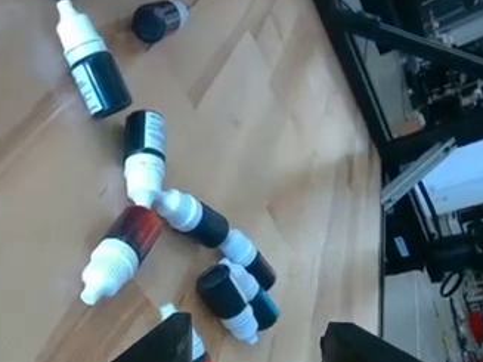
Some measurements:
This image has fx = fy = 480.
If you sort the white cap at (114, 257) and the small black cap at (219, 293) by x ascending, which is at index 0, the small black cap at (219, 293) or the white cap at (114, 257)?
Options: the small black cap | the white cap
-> the white cap
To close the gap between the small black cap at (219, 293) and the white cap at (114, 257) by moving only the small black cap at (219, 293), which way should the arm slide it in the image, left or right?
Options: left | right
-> left
